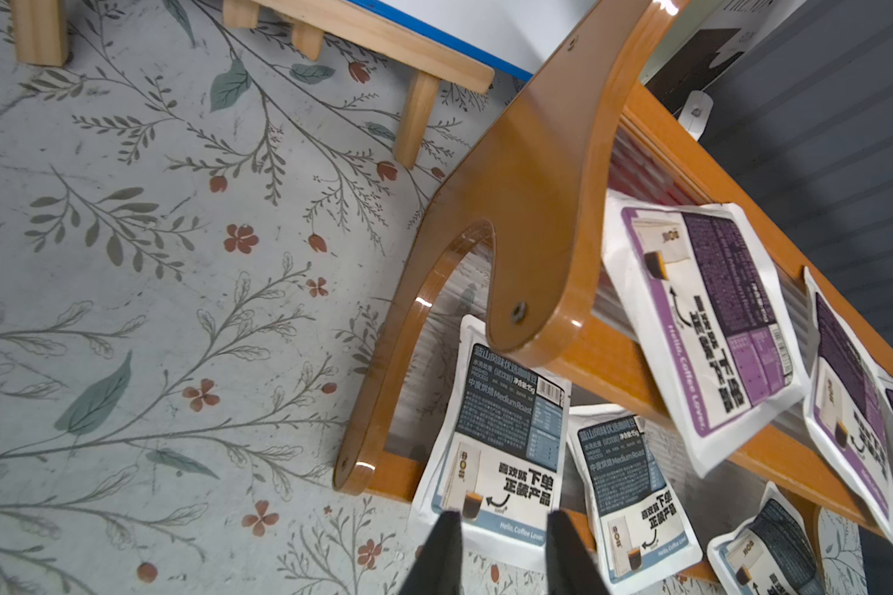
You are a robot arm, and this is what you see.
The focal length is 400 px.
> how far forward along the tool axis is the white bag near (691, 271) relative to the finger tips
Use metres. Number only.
0.086
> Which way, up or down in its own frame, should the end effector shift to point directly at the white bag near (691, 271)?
up
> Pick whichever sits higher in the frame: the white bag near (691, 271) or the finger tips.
the white bag near (691, 271)
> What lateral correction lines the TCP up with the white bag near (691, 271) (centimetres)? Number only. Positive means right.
7.6
